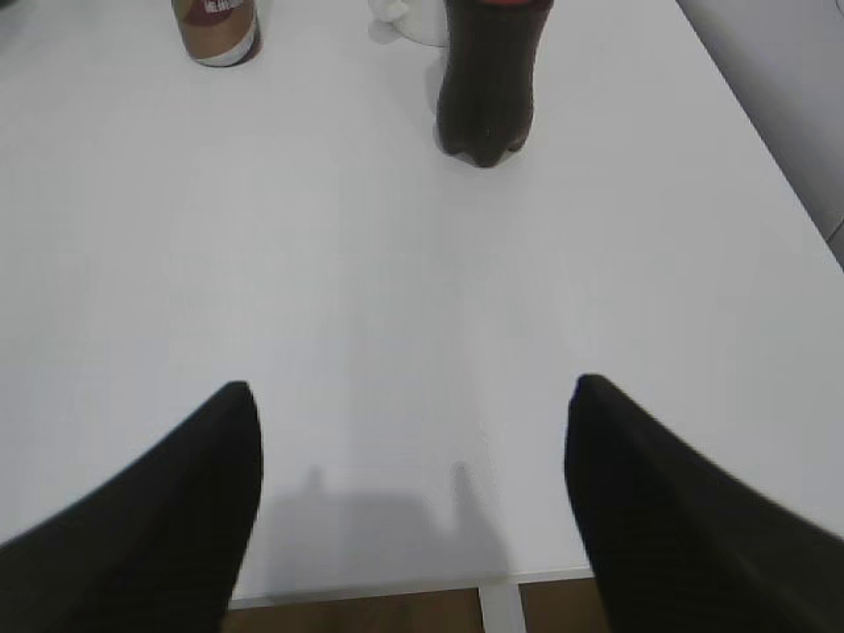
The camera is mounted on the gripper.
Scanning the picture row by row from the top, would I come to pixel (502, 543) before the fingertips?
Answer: No.
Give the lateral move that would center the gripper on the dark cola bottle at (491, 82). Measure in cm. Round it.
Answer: 5 right
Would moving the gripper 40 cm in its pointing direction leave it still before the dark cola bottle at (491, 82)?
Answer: No.
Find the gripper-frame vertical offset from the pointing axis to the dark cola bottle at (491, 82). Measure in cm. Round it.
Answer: 3 up
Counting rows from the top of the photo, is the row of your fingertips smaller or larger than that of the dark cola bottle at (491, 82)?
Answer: Larger.
